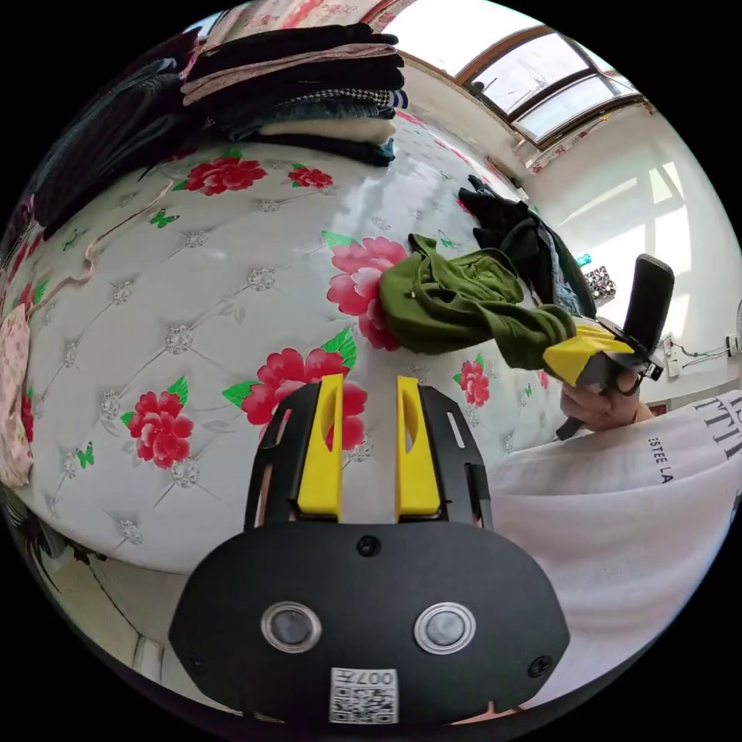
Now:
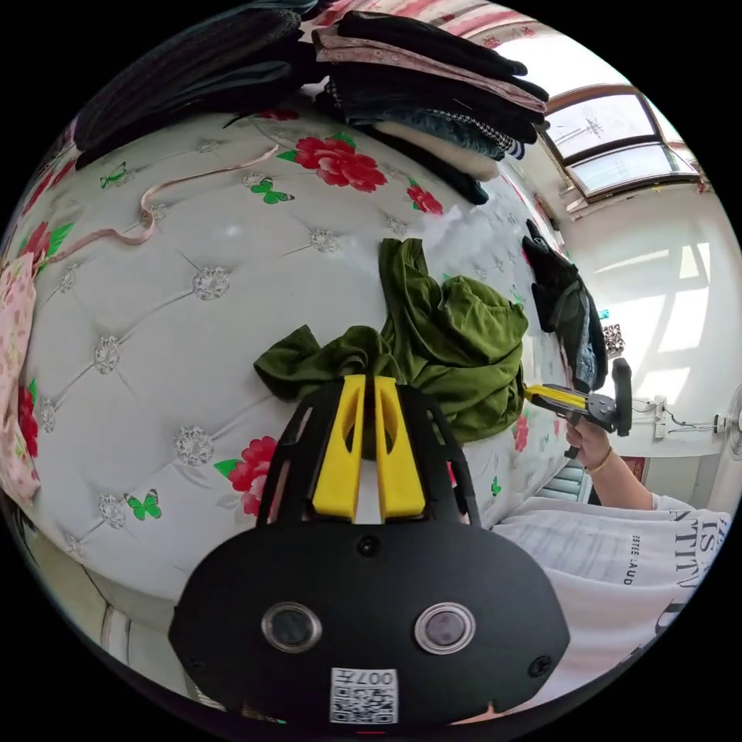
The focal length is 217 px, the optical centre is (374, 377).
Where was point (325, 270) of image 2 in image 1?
[195, 260]
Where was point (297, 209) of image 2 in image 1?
[180, 223]
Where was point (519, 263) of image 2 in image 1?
[451, 212]
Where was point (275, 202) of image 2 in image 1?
[165, 225]
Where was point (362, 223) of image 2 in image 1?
[232, 215]
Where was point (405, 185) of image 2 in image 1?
[287, 170]
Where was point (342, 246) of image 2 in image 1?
[209, 239]
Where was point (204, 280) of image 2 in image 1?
[118, 293]
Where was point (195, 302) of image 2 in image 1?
[113, 308]
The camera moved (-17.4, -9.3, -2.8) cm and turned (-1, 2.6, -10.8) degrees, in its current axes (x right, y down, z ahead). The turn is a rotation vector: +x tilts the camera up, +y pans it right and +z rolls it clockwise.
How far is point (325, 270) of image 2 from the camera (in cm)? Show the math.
Same point in image 1: (195, 260)
Lens distortion: too large to triangulate
Depth: about 23.3 cm
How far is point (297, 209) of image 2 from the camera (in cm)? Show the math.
Same point in image 1: (180, 223)
Lens distortion: too large to triangulate
Depth: about 21.9 cm
